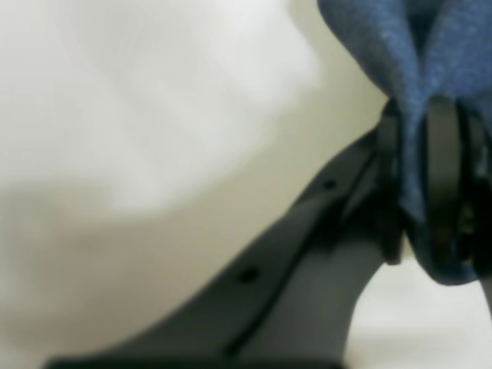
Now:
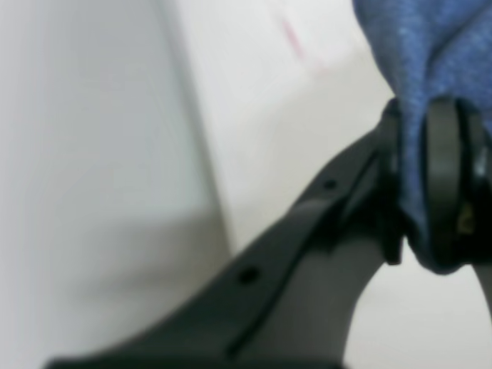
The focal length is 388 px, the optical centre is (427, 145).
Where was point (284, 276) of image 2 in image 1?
on the gripper
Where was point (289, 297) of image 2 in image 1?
on the gripper
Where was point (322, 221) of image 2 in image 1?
on the gripper
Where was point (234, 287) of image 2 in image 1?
on the gripper
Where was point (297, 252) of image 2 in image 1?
on the gripper
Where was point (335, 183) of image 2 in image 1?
on the gripper
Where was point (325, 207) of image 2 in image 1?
on the gripper
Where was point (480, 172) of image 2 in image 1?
on the gripper
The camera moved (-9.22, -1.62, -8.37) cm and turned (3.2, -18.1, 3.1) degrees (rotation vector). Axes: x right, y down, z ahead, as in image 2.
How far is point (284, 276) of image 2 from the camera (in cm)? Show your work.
Same point in image 1: it moves with the camera, so can't triangulate
Estimated depth ≈ 6.1 cm
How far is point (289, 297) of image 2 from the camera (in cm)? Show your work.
Same point in image 1: it moves with the camera, so can't triangulate
Estimated depth ≈ 6.1 cm
